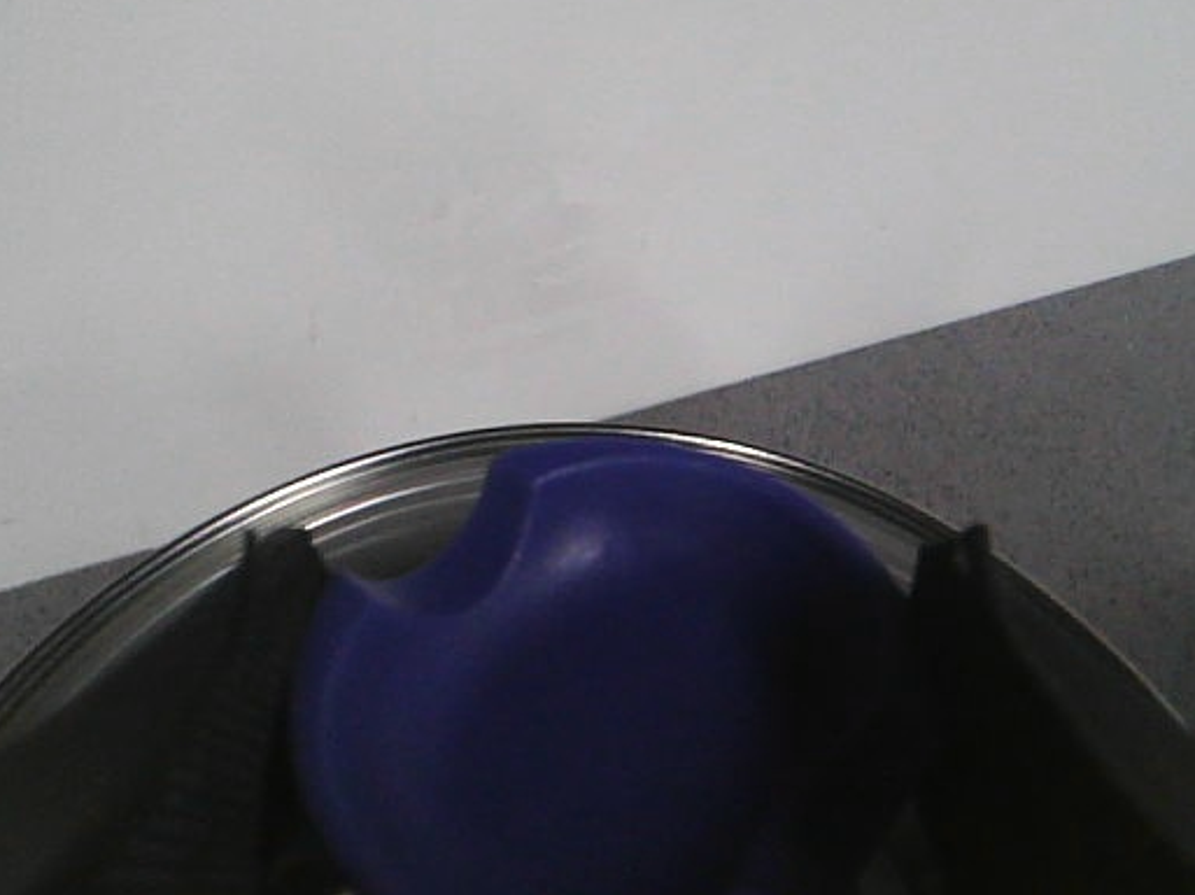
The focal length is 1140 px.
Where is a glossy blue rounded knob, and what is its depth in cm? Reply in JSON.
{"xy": [630, 693], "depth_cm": 10.9}
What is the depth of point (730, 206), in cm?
44.7
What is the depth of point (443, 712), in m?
0.103
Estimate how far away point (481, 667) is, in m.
0.107
